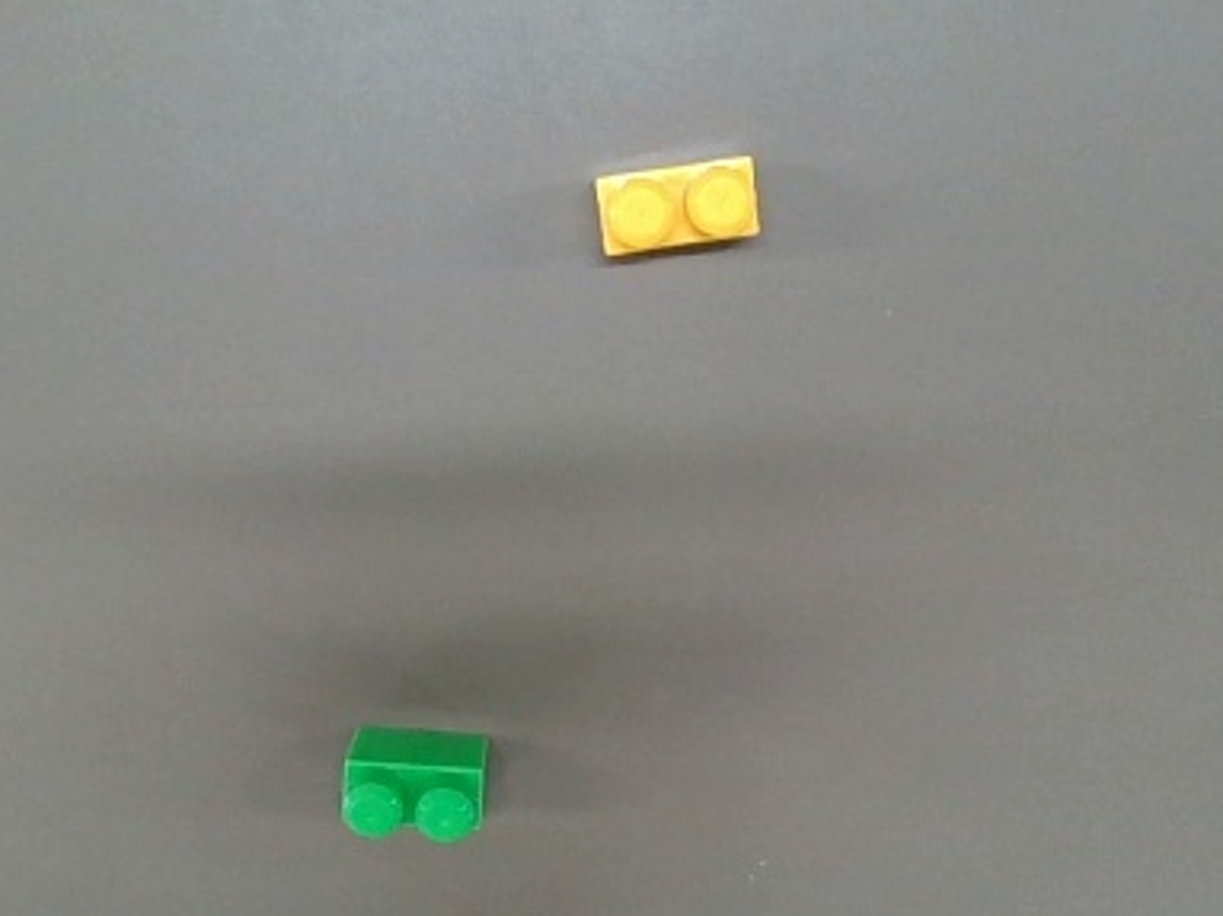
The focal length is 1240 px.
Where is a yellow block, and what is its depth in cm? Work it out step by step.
Location: (694, 202)
Opposite edges: (602, 218), (754, 195)
Apparent span = √((754 - 602)² + (218 - 195)²) = 154 px
Physical span ≈ 6.0 cm
Depth = focal length · physical span / apparent span = 1240 · 6.0 / 154 = 48.3 cm
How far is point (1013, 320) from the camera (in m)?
0.538
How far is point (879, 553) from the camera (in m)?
0.566
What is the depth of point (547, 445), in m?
0.553
